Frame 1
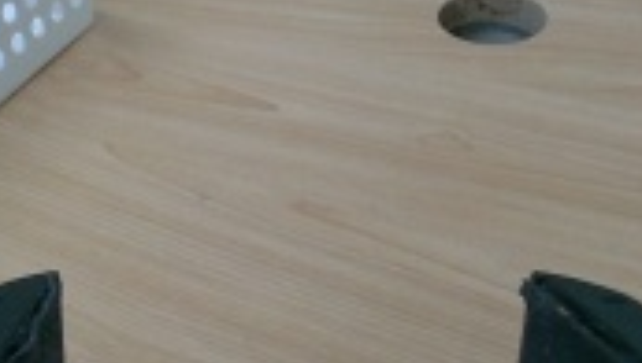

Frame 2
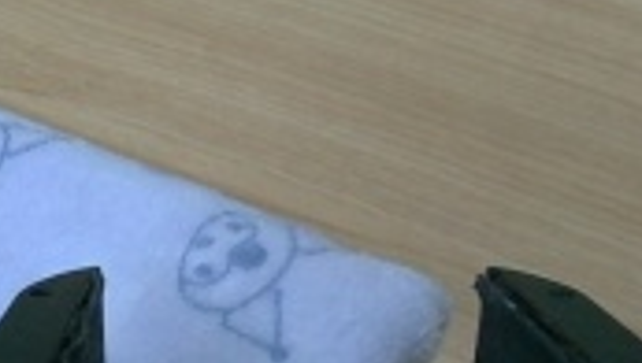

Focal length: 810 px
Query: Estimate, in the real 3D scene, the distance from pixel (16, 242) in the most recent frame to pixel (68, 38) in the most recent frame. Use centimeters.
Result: 7.7
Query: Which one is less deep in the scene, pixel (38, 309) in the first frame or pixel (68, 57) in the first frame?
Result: pixel (38, 309) in the first frame
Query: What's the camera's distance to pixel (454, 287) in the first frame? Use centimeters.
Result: 27.3
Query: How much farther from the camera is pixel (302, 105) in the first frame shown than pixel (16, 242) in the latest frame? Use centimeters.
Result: 22.7
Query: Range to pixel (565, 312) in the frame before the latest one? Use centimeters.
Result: 9.3
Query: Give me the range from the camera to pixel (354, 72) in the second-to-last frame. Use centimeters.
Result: 37.3
